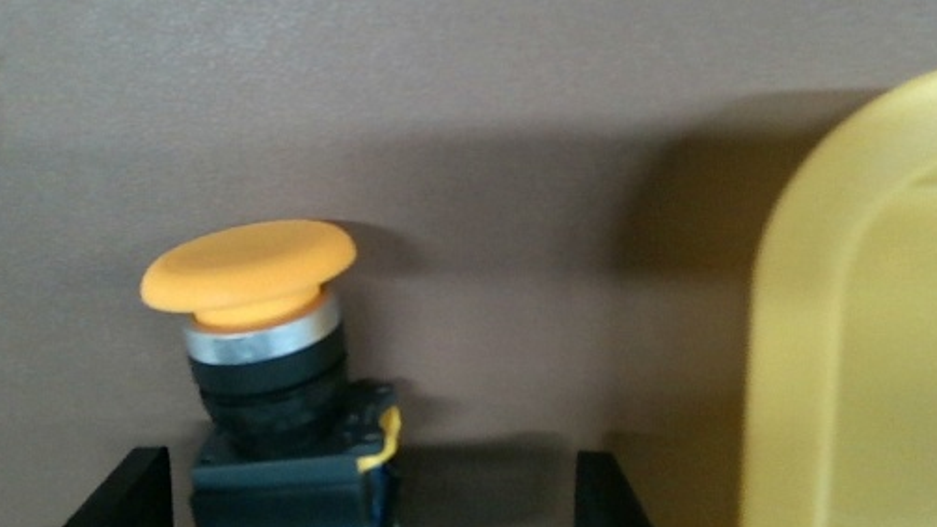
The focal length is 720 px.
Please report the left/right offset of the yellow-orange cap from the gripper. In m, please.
left by 0.021
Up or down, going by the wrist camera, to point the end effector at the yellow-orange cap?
up
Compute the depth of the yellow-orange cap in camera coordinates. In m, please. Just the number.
0.122
